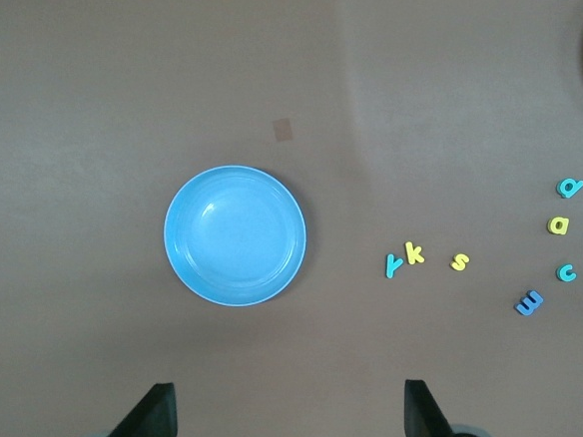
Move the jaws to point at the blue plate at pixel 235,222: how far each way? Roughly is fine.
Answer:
left 0.11 meters; up 0.06 meters
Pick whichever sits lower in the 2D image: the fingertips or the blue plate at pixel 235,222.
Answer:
the fingertips
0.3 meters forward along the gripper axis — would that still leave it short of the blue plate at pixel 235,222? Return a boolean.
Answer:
true
